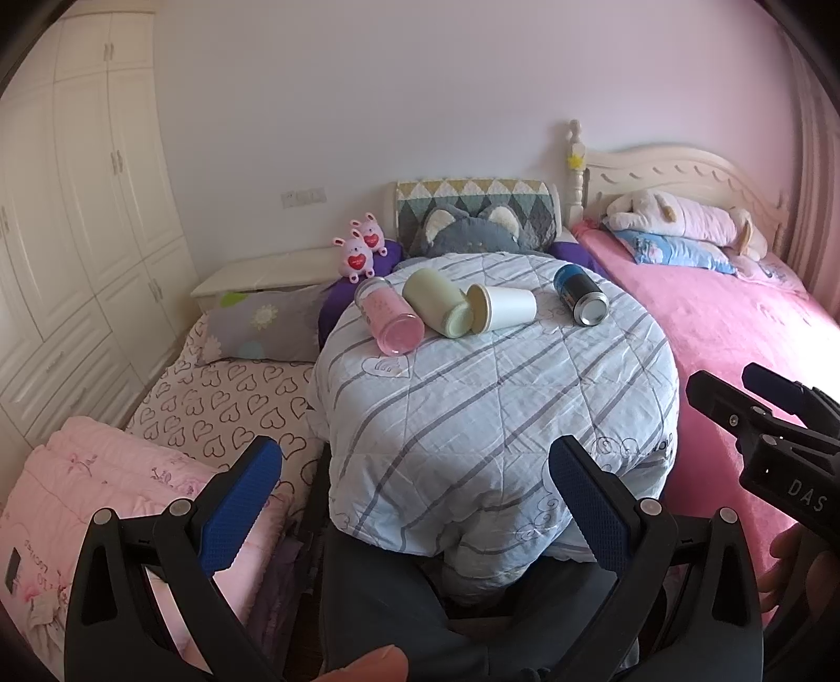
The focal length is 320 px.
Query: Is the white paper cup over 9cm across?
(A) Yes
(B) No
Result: B
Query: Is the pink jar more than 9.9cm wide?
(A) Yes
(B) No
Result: B
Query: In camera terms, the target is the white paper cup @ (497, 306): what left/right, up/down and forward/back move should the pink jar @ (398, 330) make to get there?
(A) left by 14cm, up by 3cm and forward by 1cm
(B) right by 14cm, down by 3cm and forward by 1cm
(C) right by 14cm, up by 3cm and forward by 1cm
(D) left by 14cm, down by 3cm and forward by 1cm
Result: C
